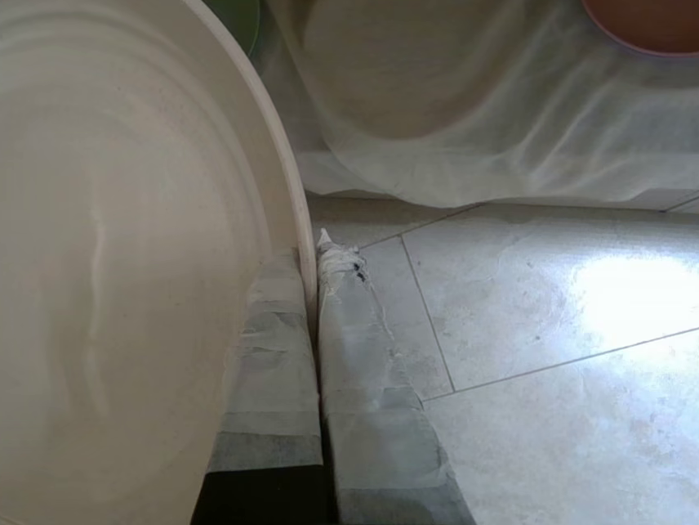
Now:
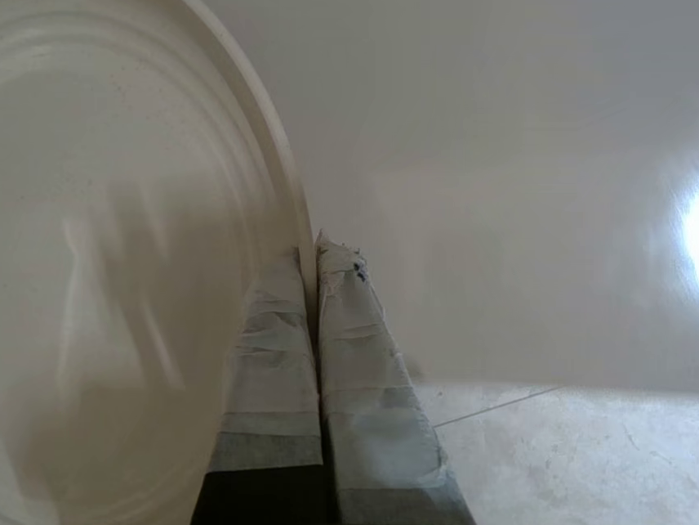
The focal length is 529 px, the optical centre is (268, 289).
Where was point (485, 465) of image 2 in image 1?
[582, 416]
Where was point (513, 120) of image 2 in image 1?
out of view
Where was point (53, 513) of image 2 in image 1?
out of view
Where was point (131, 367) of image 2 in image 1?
out of view
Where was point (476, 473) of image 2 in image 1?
[571, 425]
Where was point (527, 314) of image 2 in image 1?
out of view
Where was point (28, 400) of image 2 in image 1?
out of view
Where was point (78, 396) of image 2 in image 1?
out of view
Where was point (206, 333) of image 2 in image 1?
out of view
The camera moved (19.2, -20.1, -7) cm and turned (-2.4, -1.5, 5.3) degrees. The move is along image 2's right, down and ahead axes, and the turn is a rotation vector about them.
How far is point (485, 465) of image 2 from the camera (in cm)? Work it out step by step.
Match in image 1: (582, 416)
Lens distortion: small
Corrected for the turn = (582, 416) rotated by (2.4, 1.5, -5.3) degrees = (608, 364)
Shift in x = 608 - 485 = 123 px
Pixels from centre = 608 - 268 = 340 px
Depth = (focal length * move right - pixels from centre * move ahead) / shift = (529 * 19.2 - 340 * (-7)) / 123 = (10156.8 - (-2380)) / 123 = 12536.8 / 123 = 101.9 cm
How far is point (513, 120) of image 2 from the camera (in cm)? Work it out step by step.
Match in image 1: out of view, so can't triangulate
Depth: about 14.1 cm
